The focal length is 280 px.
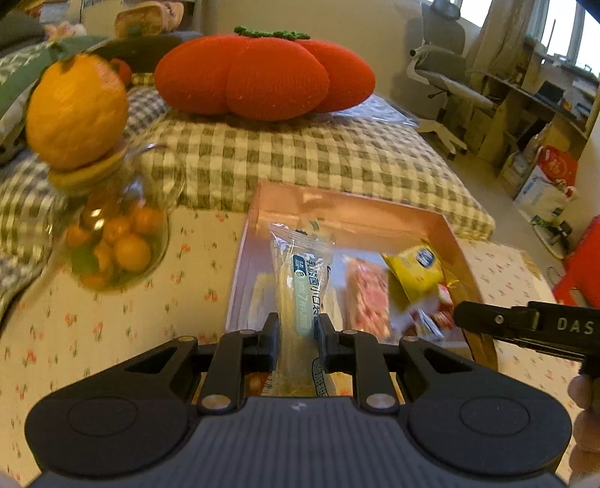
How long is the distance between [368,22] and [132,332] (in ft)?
7.31

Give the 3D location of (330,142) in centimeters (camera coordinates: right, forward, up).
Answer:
(4.7, 36.9, 15.8)

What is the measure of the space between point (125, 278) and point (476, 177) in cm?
192.2

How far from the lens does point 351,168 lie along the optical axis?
35.6 cm

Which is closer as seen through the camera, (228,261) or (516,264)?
(228,261)

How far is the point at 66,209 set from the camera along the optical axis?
0.614ft

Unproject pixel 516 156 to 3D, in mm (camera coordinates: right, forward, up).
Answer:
(1499, 1373, 672)

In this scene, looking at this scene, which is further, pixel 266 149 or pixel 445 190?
pixel 445 190

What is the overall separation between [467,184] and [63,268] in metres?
1.77

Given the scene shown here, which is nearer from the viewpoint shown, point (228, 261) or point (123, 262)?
point (123, 262)

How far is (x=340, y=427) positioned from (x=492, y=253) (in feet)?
1.52

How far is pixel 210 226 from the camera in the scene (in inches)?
12.52

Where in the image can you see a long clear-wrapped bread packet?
(300, 297)

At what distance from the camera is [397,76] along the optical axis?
5.659 ft

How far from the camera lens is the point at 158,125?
0.35 meters

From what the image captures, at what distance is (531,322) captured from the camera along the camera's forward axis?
89 millimetres

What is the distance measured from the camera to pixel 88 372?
0.18m

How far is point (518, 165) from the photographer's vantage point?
136.3 centimetres
